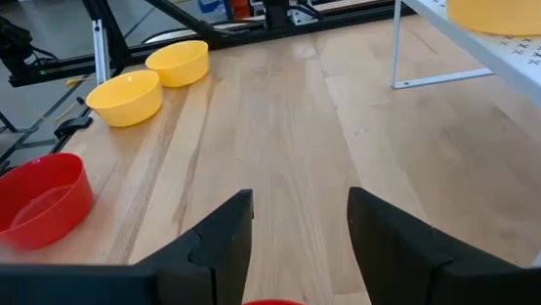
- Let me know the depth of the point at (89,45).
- roughly 2778 millimeters
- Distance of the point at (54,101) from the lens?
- roughly 2615 millimeters
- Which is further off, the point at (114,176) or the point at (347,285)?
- the point at (114,176)
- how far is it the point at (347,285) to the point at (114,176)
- roughly 315 millimeters
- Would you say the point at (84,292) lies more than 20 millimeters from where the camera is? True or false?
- true
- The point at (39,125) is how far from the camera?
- roughly 2363 millimeters
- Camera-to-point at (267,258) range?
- roughly 281 millimeters
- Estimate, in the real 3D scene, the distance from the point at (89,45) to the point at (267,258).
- roughly 3151 millimeters
